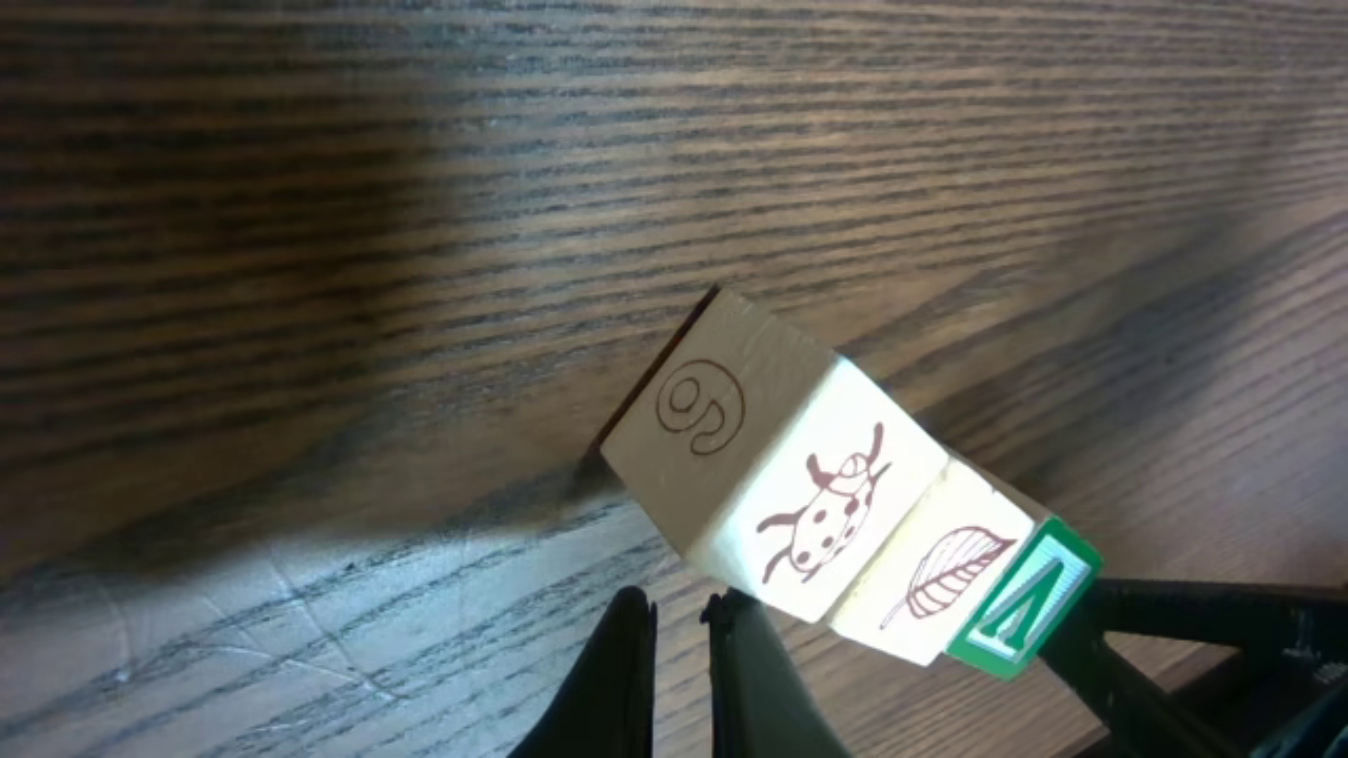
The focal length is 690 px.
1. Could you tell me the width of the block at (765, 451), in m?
To grasp the block at (765, 451), the gripper must open about 0.040 metres.
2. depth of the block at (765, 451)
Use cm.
The block at (765, 451) appears at a camera distance of 8.1 centimetres.
